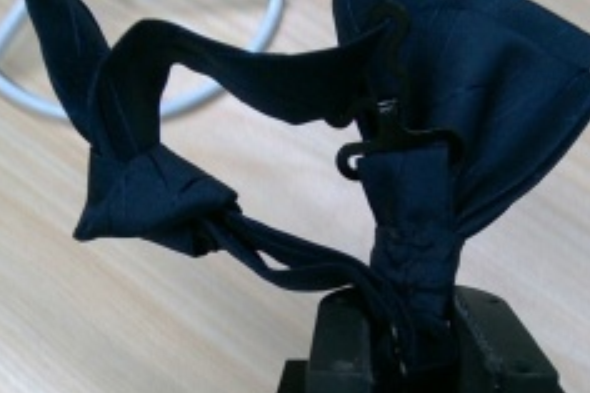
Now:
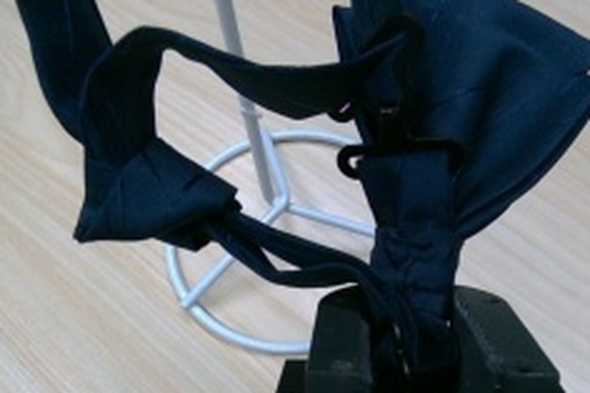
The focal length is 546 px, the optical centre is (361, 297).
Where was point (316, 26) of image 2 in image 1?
out of view
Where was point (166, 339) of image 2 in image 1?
out of view
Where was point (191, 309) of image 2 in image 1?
out of view
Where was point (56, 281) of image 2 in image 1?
out of view
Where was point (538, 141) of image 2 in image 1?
on the gripper
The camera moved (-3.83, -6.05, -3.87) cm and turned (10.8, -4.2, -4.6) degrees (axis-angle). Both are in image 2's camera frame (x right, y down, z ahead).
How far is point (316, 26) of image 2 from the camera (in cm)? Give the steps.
Match in image 1: out of view, so can't triangulate
Estimated depth ≈ 36.5 cm
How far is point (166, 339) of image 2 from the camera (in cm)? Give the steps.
Match in image 1: out of view, so can't triangulate
Estimated depth ≈ 27.1 cm
